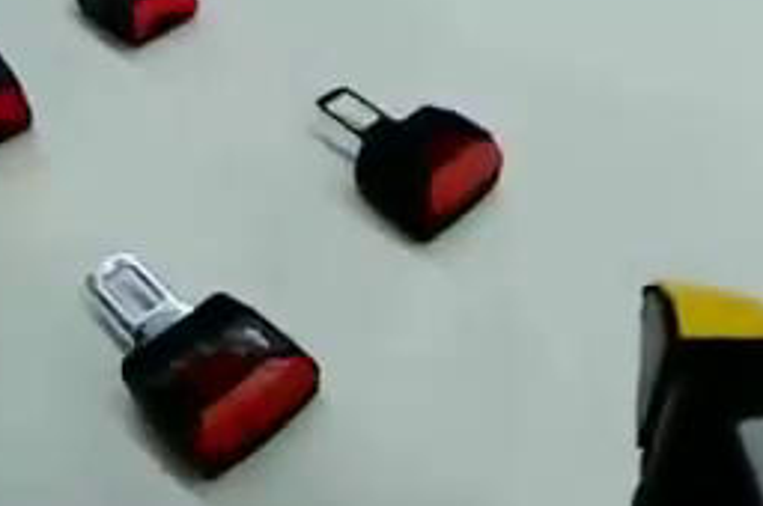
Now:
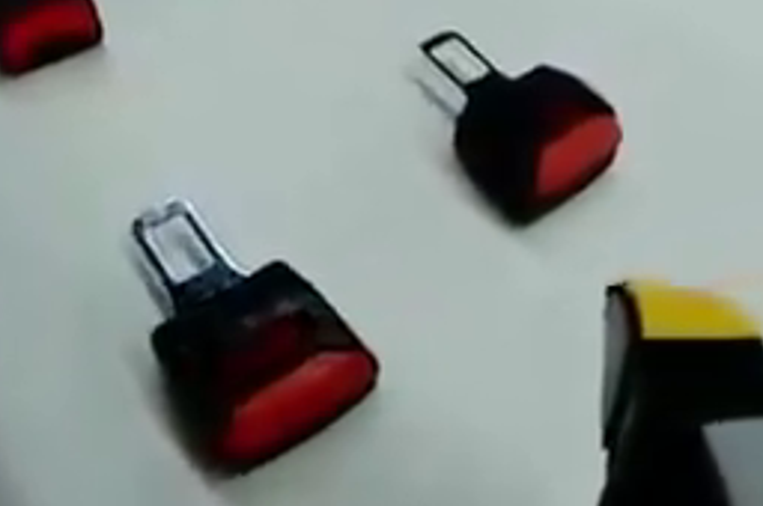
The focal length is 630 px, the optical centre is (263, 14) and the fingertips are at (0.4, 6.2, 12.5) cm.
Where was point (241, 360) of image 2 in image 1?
[200, 377]
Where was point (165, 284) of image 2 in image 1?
[123, 326]
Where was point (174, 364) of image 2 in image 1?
[142, 390]
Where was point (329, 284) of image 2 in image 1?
[264, 308]
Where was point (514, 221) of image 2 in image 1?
[415, 241]
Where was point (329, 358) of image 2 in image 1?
[277, 364]
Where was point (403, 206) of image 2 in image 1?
[317, 240]
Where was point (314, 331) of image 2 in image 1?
[260, 346]
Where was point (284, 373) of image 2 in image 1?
[240, 381]
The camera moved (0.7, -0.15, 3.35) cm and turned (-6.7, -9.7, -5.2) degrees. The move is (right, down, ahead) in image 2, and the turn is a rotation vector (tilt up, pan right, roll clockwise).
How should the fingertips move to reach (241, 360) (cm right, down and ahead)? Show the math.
Match in image 1: (200, 377)
Lens distortion: too large to triangulate
Depth ≈ 13.8 cm
Right of the camera ≈ -0.5 cm
Down from the camera ≈ 8.5 cm
Offset = (right, down, depth) − fingertips = (-0.5, 8.5, 13.8) − (0.4, 6.2, 12.5) = (-0.9, 2.3, 1.3) cm
Is that point where the fingertips would close? no
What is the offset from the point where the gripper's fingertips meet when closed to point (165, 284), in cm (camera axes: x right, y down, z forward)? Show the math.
Match in image 1: (123, 326)
Lens distortion: too large to triangulate
Depth ≈ 18.0 cm
Right of the camera ≈ -3.0 cm
Down from the camera ≈ 8.3 cm
Offset = (right, down, depth) − fingertips = (-3.0, 8.3, 18.0) − (0.4, 6.2, 12.5) = (-3.4, 2.1, 5.5) cm
Is that point where the fingertips would close? no
